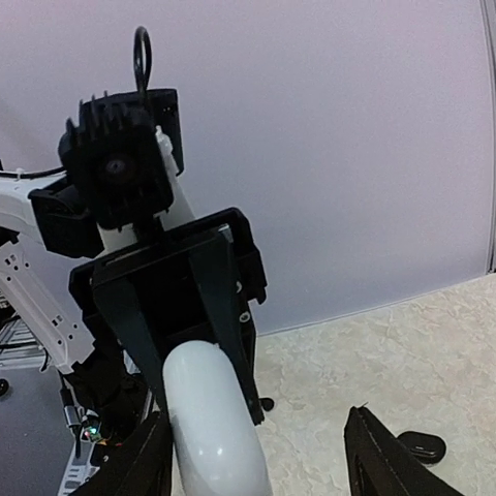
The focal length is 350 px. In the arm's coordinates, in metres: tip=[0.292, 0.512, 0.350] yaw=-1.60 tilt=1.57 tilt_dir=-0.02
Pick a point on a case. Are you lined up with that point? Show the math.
Case: at (207, 424)
Going straight down, the gripper lands at: (258, 428)
Gap right in the picture: about -0.013 m
Gap up in the picture: about -0.001 m
Picture right, in the arm's axes = (cos(yaw), sin(yaw)) = (cos(-1.60), sin(-1.60)) = (-0.029, -1.000)
Picture up, in the arm's axes = (-sin(yaw), cos(yaw)) = (1.000, -0.029)
Move = gap right * picture right + gap up * picture up = -0.013 * (-0.029, -1.000) + (-0.001) * (1.000, -0.029) = (-0.001, 0.013) m
Goal = tip + move = (0.292, 0.512) + (-0.001, 0.013) = (0.291, 0.525) m
Distance to move = sqrt((-0.001)^2 + 0.013^2) = 0.013 m
Lined up (within 0.02 m)? 0.013 < 0.02, so yes
